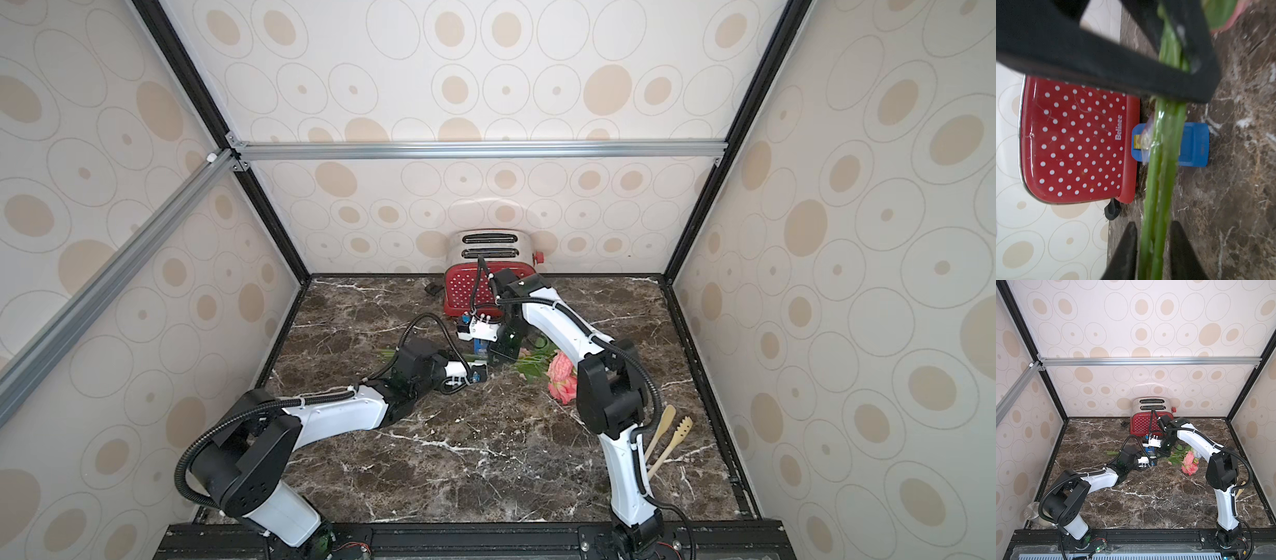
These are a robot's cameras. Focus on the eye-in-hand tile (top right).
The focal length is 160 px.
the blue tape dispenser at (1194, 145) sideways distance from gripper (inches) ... right 1.8
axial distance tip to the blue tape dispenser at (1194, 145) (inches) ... 3.7
